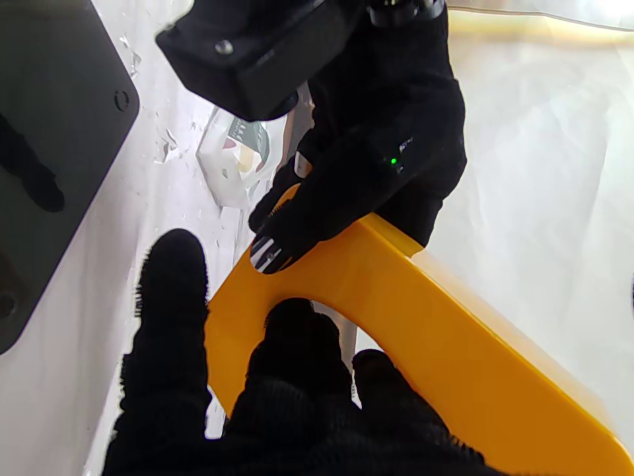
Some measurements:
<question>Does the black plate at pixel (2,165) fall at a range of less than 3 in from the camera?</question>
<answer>no</answer>
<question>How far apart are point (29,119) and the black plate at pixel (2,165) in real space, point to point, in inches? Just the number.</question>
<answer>0.9</answer>
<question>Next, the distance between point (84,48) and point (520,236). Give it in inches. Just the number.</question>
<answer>26.7</answer>
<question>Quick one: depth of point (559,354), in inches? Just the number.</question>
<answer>21.4</answer>
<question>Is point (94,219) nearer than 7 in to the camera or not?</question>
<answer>no</answer>
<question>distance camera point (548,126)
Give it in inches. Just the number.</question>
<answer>29.6</answer>
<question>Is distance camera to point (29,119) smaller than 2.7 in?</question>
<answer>no</answer>
